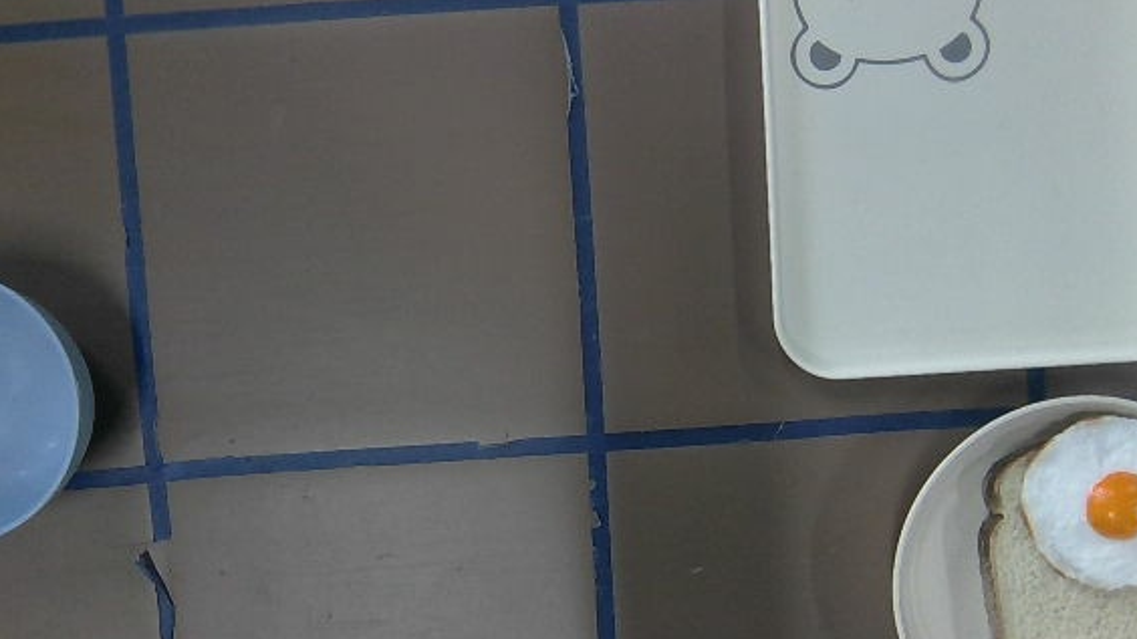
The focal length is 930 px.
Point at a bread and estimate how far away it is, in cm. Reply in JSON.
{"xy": [1065, 635], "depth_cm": 49.1}
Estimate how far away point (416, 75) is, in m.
0.496
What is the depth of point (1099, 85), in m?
0.496
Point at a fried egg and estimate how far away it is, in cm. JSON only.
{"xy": [1105, 486], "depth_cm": 47.9}
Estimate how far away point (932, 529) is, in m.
0.503
